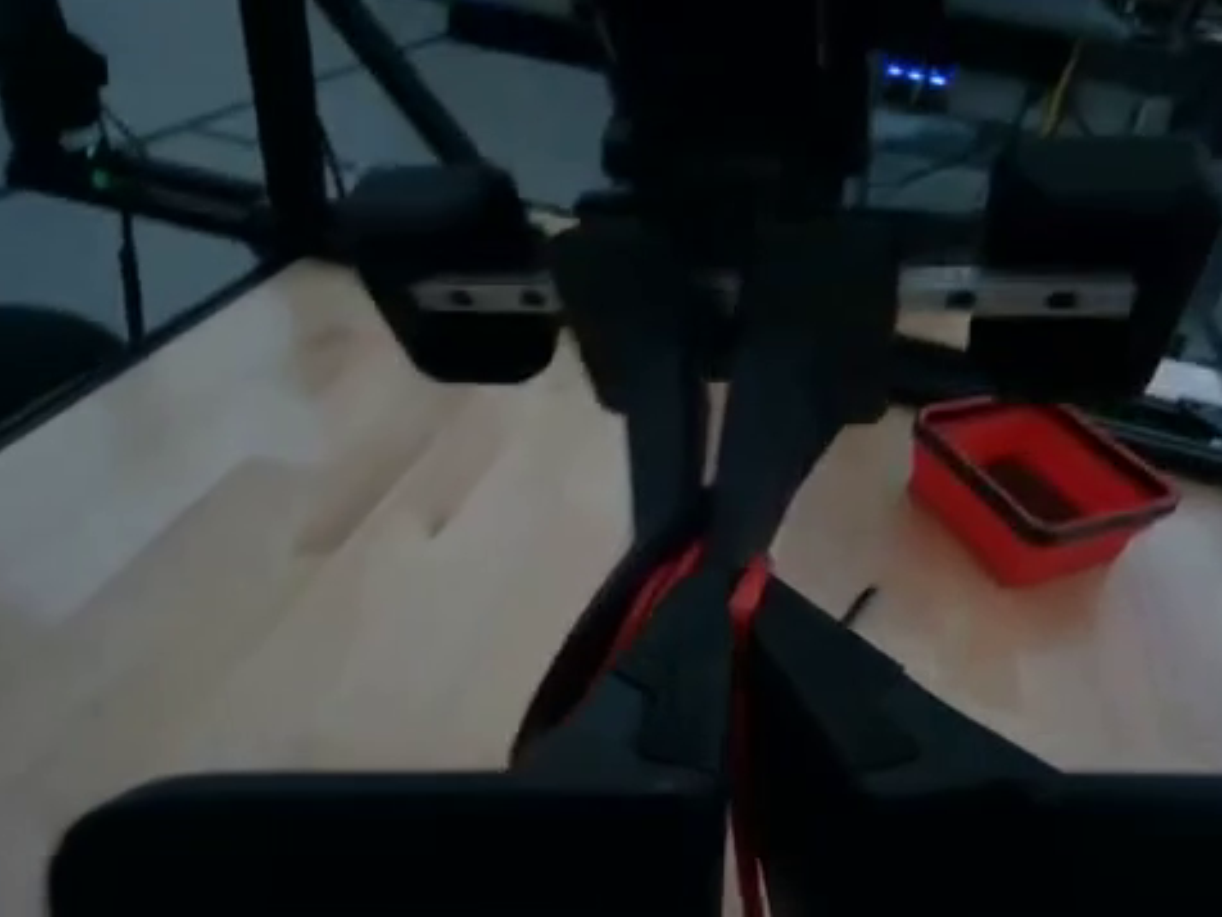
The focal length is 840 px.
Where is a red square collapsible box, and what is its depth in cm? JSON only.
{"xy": [1010, 507], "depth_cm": 44.0}
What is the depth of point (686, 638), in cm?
8.1
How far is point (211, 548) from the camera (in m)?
0.415
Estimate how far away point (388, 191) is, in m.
0.200
